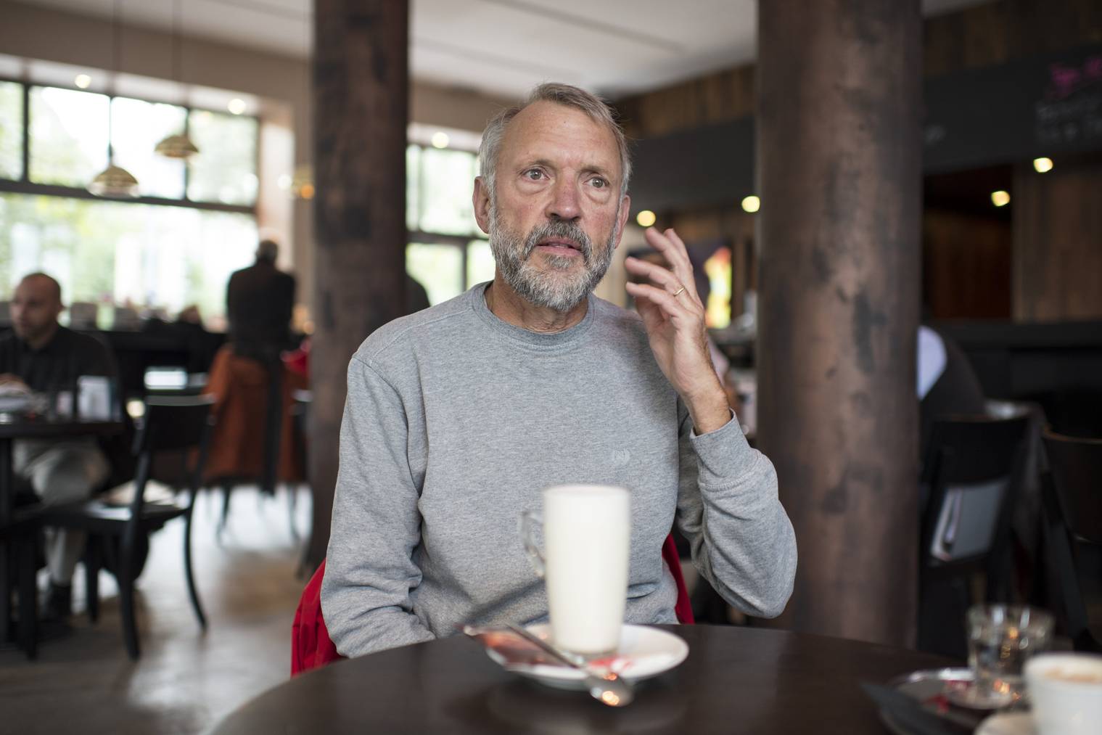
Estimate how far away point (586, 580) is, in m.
0.724
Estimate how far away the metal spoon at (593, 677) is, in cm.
67.2
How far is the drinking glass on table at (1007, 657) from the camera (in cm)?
69.3
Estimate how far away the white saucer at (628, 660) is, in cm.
72.9
